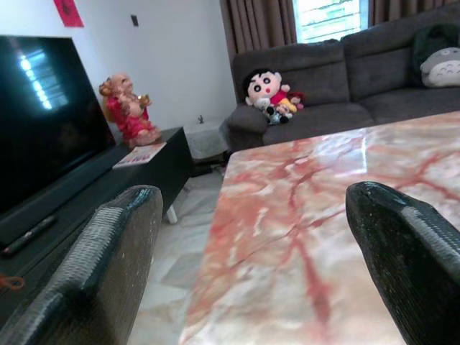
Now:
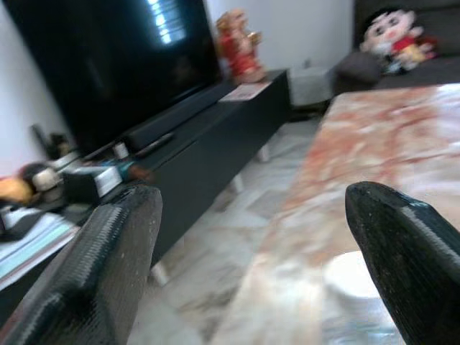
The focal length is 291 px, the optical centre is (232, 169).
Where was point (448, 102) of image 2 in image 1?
[330, 152]
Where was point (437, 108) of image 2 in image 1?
[324, 160]
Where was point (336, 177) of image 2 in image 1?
[246, 259]
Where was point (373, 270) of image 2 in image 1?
on the gripper
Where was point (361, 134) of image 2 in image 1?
[262, 197]
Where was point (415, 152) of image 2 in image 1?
[317, 212]
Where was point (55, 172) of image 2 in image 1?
out of view
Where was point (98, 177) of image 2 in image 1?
out of view
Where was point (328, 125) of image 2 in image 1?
[226, 191]
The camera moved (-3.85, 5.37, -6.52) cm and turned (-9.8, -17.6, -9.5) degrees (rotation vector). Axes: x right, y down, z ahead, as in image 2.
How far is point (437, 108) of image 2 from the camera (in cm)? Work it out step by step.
Match in image 1: (324, 160)
Lens distortion: small
Corrected for the turn = (324, 160) rotated by (9.8, 17.6, 9.5) degrees = (444, 130)
Disparity in y = 130 - 108 = 22 px
Pixels from centre = 130 - 169 = -39 px
Depth = (focal length * move down - pixels from centre * move ahead) / disparity = (291 * 5.37 - (-39) * (-6.52)) / 22 = (1562.67 - 254.28) / 22 = 1308.39 / 22 = 59.5 cm
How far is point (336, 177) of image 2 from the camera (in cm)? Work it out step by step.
Match in image 1: (246, 259)
Lens distortion: small
Corrected for the turn = (246, 259) rotated by (9.8, 17.6, 9.5) degrees = (326, 219)
Disparity in y = 219 - 177 = 42 px
Pixels from centre = 219 - 169 = 50 px
Depth = (focal length * move down - pixels from centre * move ahead) / disparity = (291 * 5.37 - 50 * (-6.52)) / 42 = (1562.67 - (-326)) / 42 = 1888.67 / 42 = 45.0 cm
